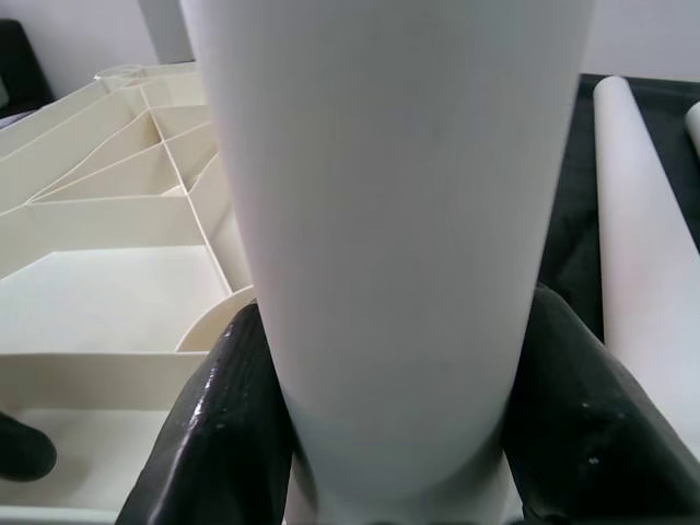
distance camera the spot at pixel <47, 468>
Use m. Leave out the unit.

0.201

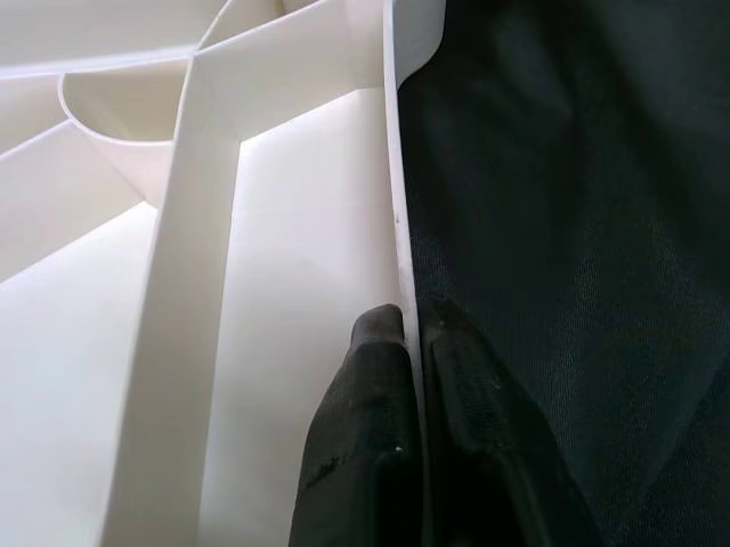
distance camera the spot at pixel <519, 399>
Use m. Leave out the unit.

0.066

